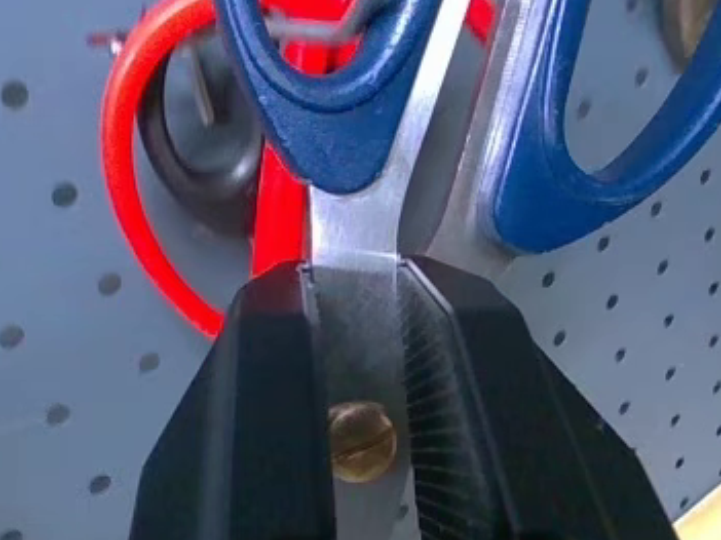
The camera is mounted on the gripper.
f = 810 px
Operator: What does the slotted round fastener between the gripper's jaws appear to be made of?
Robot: It appears to be made of a brass-coloured metal.
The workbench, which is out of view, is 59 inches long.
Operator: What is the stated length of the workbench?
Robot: The stated length of the workbench is 59 inches.
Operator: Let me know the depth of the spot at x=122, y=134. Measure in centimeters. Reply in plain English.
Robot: It's about 15.0 cm away.
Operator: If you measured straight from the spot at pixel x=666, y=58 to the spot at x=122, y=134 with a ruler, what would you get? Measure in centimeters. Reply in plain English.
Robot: About 17.1 cm apart.
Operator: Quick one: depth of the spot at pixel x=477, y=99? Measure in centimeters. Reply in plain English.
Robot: It's 10.3 cm away.
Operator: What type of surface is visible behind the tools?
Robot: A grey pegboard with rows of holes
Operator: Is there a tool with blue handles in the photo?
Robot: Yes, a tool with blue handles is visible.
